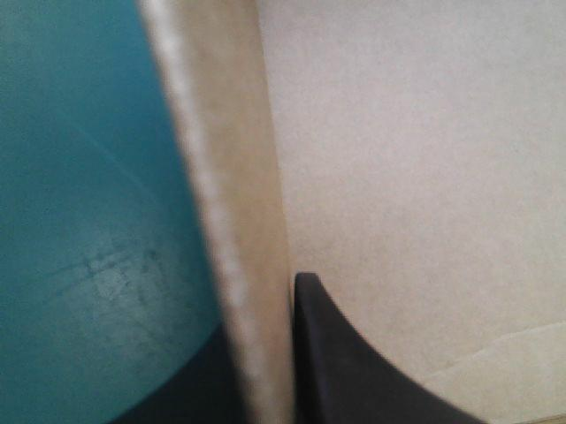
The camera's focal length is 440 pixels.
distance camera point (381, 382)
68mm

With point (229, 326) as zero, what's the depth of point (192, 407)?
-27mm

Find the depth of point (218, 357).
77mm

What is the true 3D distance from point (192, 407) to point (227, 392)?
6mm

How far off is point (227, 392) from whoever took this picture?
66mm

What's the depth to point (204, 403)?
63mm

